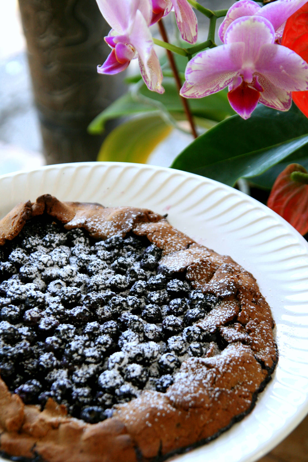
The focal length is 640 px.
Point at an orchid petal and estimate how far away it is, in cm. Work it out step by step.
Position in the image: (146, 54)
Endpoints: (137, 11), (156, 91)
Span in pixels = √((156 - 137)² + (91 - 11)²) = 82 px
Actual span ≈ 4.8 cm
Distance from the camera = focal length · actual span / span in pixels = 640 · 4.8 / 82 = 37.5 cm
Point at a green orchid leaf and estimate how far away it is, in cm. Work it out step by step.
Position in the image: (170, 103)
Endpoints: (91, 122), (228, 101)
Span in pixels = √((228 - 91)² + (122 - 101)²) = 139 px
Actual span ≈ 13.3 cm
Distance from the camera = focal length · actual span / span in pixels = 640 · 13.3 / 139 = 61.2 cm
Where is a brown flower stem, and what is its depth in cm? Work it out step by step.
Position in the image: (177, 79)
Endpoints: (160, 19), (195, 137)
Span in pixels = √((195 - 160)² + (137 - 19)²) = 123 px
Actual span ≈ 9.8 cm
Distance from the camera = focal length · actual span / span in pixels = 640 · 9.8 / 123 = 51.0 cm
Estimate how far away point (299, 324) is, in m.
0.410
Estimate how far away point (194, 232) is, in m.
0.477
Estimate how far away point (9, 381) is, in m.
0.375
